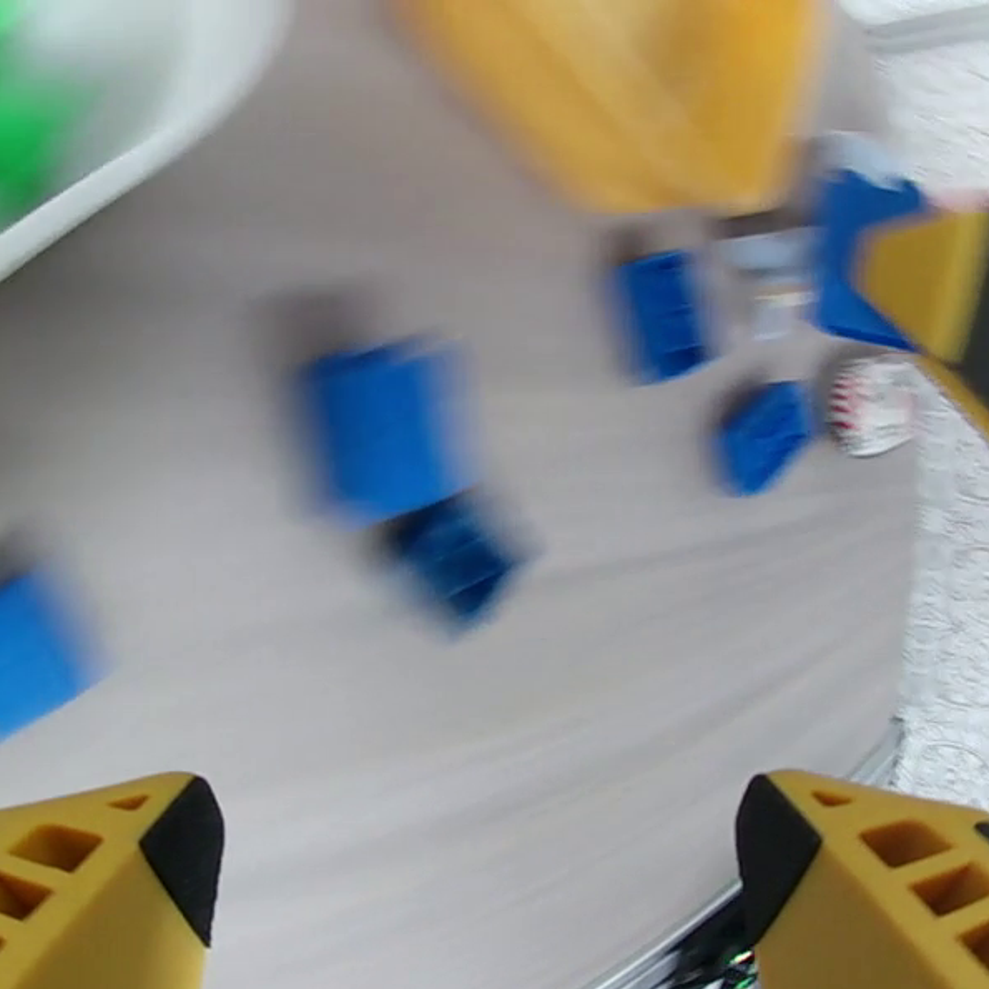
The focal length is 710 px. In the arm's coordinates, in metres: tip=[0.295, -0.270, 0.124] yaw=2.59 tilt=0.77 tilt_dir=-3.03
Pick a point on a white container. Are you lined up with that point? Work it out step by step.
White container: at (165, 68)
Going straight down, the gripper lands at: (207, 654)
Error right in the image ~ -0.031 m
Error up in the image ~ 0.142 m
Image right, in the arm's axes = (cos(yaw), sin(yaw)) = (cos(2.59), sin(2.59)) = (-0.852, 0.524)
Image up, in the arm's axes = (-sin(yaw), cos(yaw)) = (-0.524, -0.852)
Move = error right * image right + error up * image up = -0.031 * (-0.852, 0.524) + 0.142 * (-0.524, -0.852) = (-0.048, -0.137) m
New position = tip + move = (0.295, -0.270) + (-0.048, -0.137) = (0.247, -0.407) m
Length of the move = sqrt((-0.048)**2 + (-0.137)**2) = 0.145 m
Lined up (within 0.02 m)? 0.145 >= 0.02, so no
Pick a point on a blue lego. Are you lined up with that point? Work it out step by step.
Blue lego: at (770, 429)
Going straight down, the gripper lands at: (207, 654)
Error right in the image ~ 0.252 m
Error up in the image ~ 0.073 m
Image right, in the arm's axes = (cos(yaw), sin(yaw)) = (cos(2.59), sin(2.59)) = (-0.852, 0.524)
Image up, in the arm's axes = (-sin(yaw), cos(yaw)) = (-0.524, -0.852)
Move = error right * image right + error up * image up = 0.252 * (-0.852, 0.524) + 0.073 * (-0.524, -0.852) = (-0.253, 0.070) m
New position = tip + move = (0.295, -0.270) + (-0.253, 0.070) = (0.042, -0.200) m
Length of the move = sqrt((-0.253)**2 + 0.070**2) = 0.263 m
Lined up (within 0.02 m)? 0.263 >= 0.02, so no
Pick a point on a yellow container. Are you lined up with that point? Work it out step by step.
Yellow container: at (674, 88)
Going straight down, the gripper lands at: (207, 654)
Error right in the image ~ 0.207 m
Error up in the image ~ 0.241 m
Image right, in the arm's axes = (cos(yaw), sin(yaw)) = (cos(2.59), sin(2.59)) = (-0.852, 0.524)
Image up, in the arm's axes = (-sin(yaw), cos(yaw)) = (-0.524, -0.852)
Move = error right * image right + error up * image up = 0.207 * (-0.852, 0.524) + 0.241 * (-0.524, -0.852) = (-0.303, -0.097) m
New position = tip + move = (0.295, -0.270) + (-0.303, -0.097) = (-0.008, -0.367) m
Length of the move = sqrt((-0.303)**2 + (-0.097)**2) = 0.318 m
Lined up (within 0.02 m)? 0.318 >= 0.02, so no
